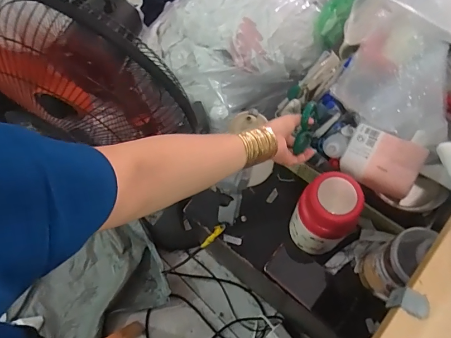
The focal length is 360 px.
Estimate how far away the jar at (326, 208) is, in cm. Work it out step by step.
Edge pixels: (357, 182), (295, 244)
True size ≈ 15.4 cm
Size in the image = √((357 - 295)² + (244 - 182)²) = 88 px
Distance = focal length · true size / size in the image = 360 · 15.4 / 88 = 63.0 cm
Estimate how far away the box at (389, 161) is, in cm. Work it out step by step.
Edge pixels: (349, 143), (416, 178)
True size ≈ 13.3 cm
Size in the image = √((416 - 349)² + (178 - 143)²) = 76 px
Distance = focal length · true size / size in the image = 360 · 13.3 / 76 = 63.0 cm
